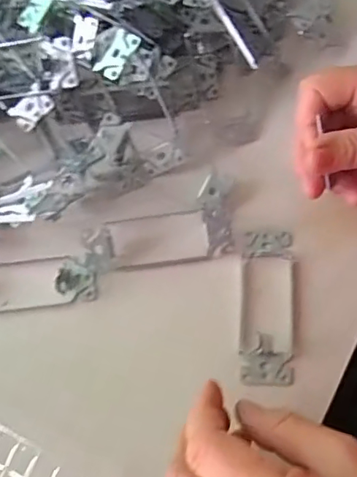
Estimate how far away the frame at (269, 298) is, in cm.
34.3
